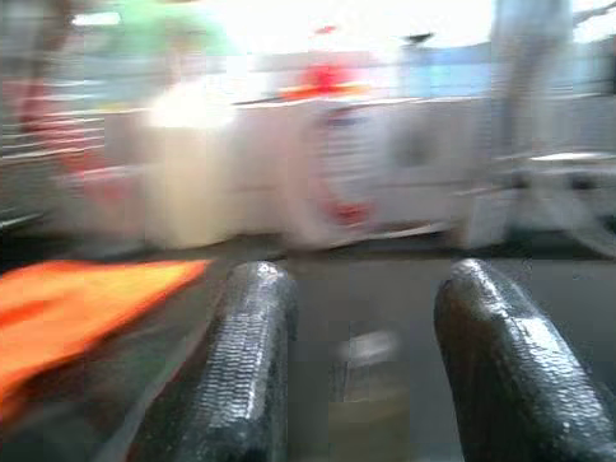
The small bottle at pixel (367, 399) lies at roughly 16 inches from the camera.
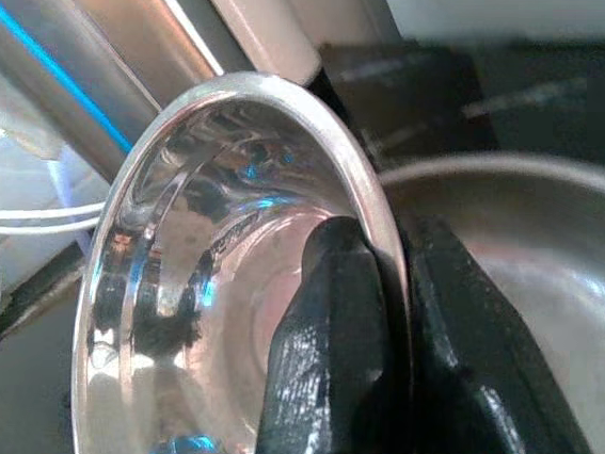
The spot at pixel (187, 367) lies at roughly 7 inches from the camera.
